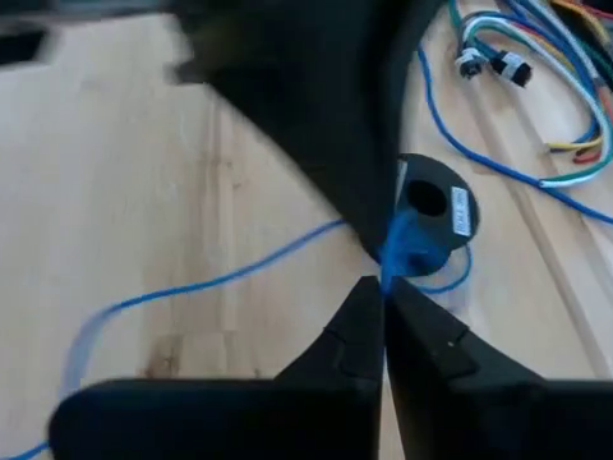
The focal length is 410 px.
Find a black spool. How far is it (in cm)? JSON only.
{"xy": [436, 193], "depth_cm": 24.2}
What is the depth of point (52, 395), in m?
0.163
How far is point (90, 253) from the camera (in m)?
0.198
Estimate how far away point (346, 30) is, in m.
0.098
